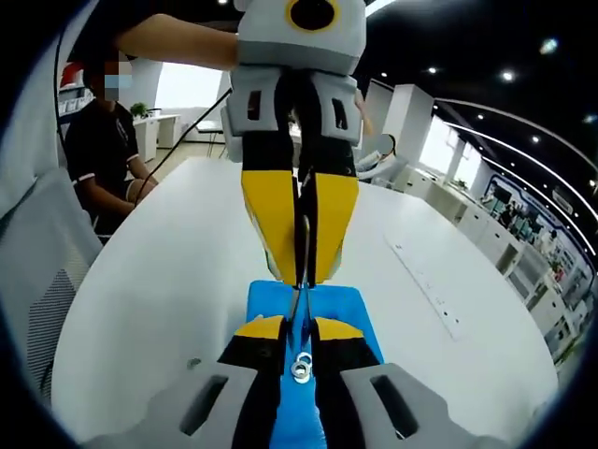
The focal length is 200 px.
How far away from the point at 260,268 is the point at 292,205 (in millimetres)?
218

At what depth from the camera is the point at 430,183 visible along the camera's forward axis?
2491 millimetres

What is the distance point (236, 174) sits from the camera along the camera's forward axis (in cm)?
58.0

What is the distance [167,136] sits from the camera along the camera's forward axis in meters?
3.017

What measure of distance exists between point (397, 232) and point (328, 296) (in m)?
0.377

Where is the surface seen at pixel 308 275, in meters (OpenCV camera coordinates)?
(0.003, 0.020, 0.082)

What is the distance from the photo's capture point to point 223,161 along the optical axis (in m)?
0.670

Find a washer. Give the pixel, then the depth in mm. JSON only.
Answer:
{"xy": [302, 367], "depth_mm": 165}

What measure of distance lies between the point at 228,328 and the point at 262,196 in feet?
0.578

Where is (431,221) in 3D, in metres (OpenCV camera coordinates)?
(0.542, -0.033, 0.691)

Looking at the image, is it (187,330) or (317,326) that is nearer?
(317,326)

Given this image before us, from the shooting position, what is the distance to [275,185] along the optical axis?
7.7 cm

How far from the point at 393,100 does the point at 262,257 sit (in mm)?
4804

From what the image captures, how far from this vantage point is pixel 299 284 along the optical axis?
0.082 m

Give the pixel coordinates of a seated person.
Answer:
[107,140]

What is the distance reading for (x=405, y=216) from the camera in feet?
2.078

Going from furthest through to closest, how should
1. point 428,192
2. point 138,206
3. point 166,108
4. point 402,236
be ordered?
point 166,108, point 428,192, point 402,236, point 138,206

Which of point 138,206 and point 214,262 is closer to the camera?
point 214,262

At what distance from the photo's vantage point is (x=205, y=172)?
1.767 feet

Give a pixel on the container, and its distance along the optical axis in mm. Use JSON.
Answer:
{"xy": [346, 310], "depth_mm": 216}
